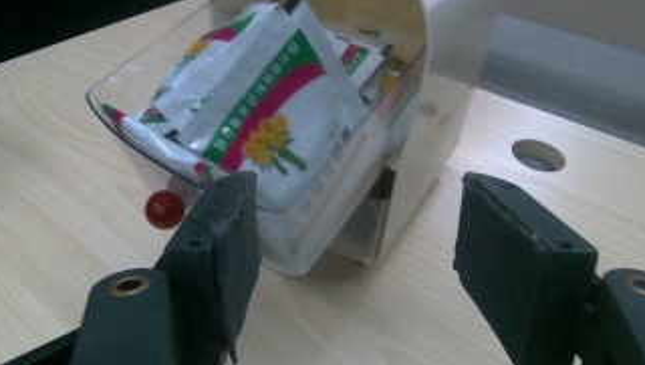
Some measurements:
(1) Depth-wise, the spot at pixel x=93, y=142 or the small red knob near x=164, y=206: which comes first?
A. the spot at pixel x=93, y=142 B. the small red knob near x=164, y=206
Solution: B
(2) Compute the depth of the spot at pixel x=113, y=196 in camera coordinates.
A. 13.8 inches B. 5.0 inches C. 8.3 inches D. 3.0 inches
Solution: A
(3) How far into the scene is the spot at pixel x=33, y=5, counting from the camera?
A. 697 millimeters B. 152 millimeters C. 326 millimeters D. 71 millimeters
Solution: A
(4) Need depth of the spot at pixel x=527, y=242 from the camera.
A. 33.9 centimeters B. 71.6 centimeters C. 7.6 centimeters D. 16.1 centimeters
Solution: C
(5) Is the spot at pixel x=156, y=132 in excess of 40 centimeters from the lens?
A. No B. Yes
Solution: A
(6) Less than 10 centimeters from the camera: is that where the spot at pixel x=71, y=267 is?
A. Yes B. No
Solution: B
